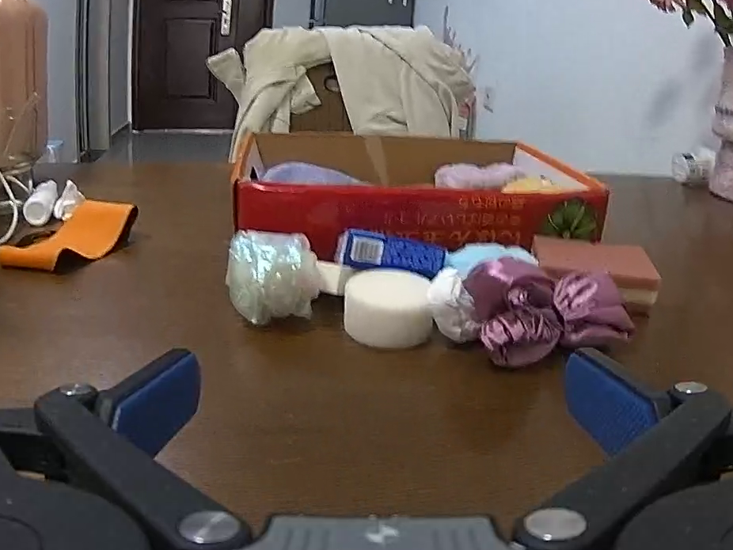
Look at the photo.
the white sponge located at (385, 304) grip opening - 5 cm.
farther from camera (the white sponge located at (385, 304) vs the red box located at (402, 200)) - The red box.
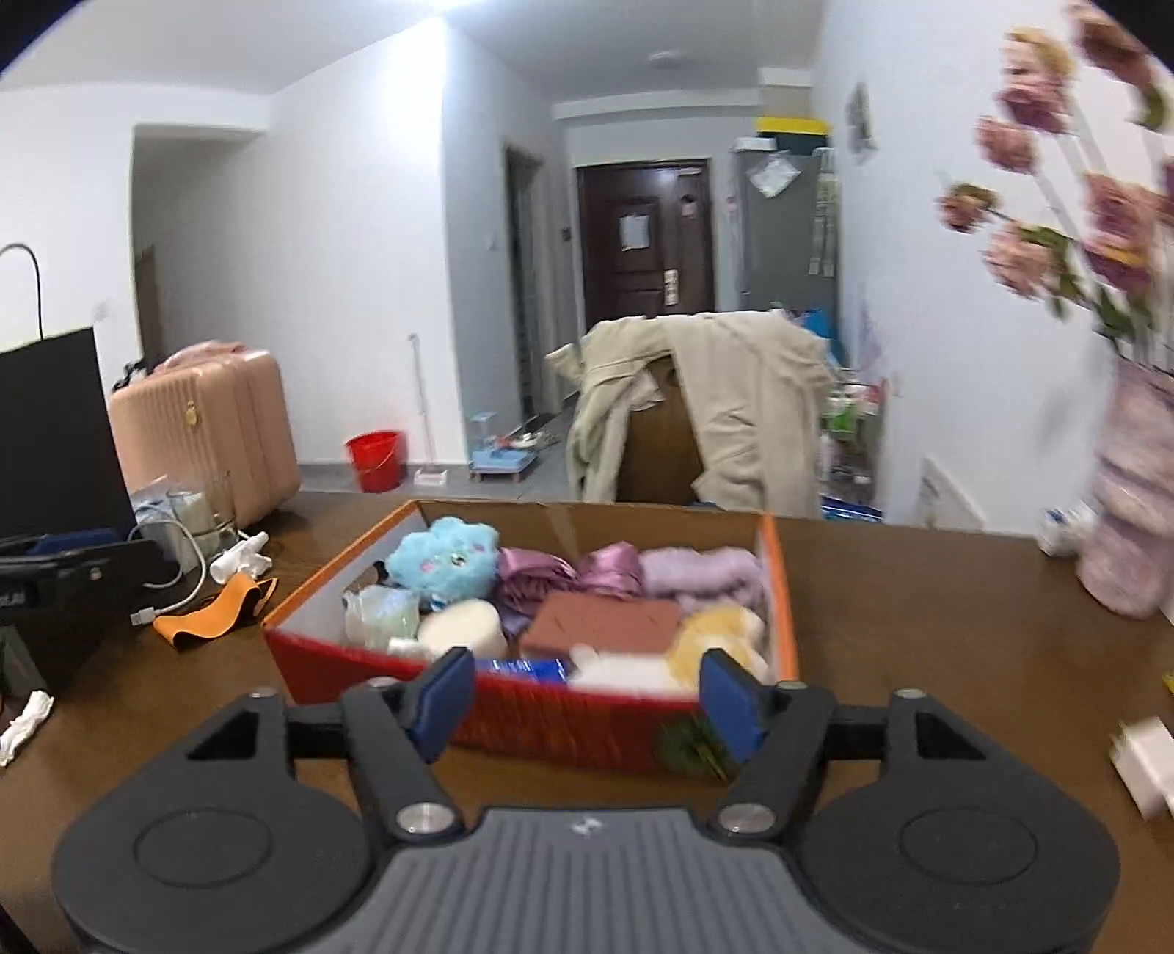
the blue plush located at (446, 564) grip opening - 9 cm.
